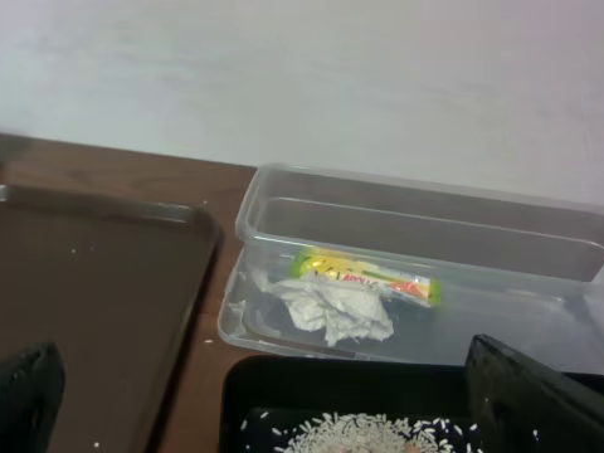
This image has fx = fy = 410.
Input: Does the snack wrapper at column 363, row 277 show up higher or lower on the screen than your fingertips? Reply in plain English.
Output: In the 2D image, the snack wrapper at column 363, row 277 appears higher than the fingertips.
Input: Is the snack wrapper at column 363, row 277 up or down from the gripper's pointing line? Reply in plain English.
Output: In the tool frame, the vertical direction toward the snack wrapper at column 363, row 277 is down.
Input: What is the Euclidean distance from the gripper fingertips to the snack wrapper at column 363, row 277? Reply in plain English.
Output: It's 26.6 cm.
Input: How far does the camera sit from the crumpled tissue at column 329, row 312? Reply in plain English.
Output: It's roughly 30.7 cm from the lens.
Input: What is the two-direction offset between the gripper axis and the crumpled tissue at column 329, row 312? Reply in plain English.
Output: It's 5.4 cm to the right and 11.7 cm down in the gripper's frame.
